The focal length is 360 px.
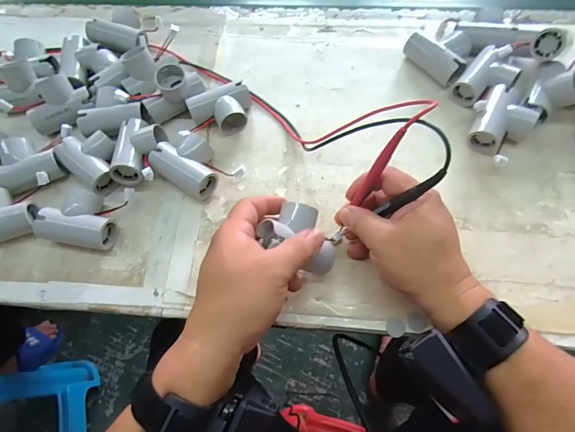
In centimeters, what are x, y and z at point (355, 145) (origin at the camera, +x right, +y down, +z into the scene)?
(8.1, -8.3, 42.5)

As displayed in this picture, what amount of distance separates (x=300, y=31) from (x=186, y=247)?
13.37 inches

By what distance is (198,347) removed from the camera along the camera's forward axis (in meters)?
0.248

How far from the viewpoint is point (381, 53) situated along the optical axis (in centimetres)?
47.6

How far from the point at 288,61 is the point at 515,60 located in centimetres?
28.9

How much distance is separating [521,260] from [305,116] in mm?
281

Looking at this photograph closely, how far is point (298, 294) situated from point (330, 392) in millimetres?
750

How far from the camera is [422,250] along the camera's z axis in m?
0.279

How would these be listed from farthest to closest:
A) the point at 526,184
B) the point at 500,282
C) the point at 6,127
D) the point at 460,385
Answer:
the point at 6,127 > the point at 526,184 > the point at 500,282 > the point at 460,385

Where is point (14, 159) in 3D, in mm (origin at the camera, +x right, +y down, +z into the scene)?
(-306, -63, 404)

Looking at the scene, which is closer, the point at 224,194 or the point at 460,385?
the point at 460,385

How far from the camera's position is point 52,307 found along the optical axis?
36.6 cm

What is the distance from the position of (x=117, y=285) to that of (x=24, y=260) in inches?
4.46

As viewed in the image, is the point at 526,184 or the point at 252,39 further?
the point at 252,39

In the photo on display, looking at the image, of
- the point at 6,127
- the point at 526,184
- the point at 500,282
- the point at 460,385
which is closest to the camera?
the point at 460,385

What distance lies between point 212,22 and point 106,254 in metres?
0.359

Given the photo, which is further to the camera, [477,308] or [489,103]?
[489,103]

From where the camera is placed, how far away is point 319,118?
44.5 cm

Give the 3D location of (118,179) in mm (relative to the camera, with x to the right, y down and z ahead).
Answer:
(-185, -40, 396)

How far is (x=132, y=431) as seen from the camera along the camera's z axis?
234 millimetres

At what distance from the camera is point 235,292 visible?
0.855 feet

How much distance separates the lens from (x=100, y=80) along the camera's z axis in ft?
1.453

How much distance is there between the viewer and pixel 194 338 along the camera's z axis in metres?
0.253
